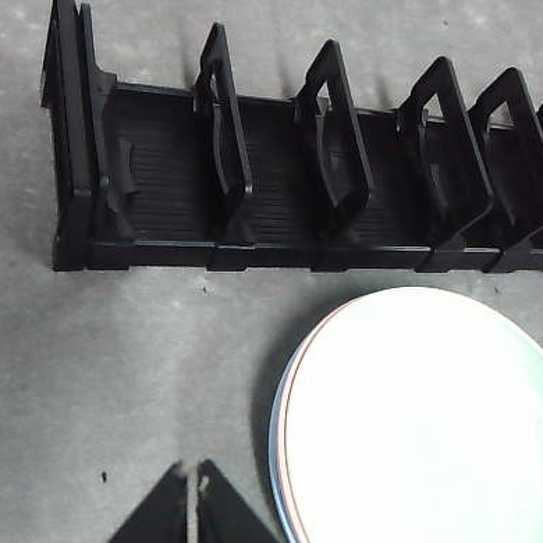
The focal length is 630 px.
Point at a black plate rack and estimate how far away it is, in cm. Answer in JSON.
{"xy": [215, 177], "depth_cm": 37.8}
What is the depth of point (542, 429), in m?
0.381
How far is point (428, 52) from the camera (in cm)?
51.0
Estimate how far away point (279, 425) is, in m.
0.318
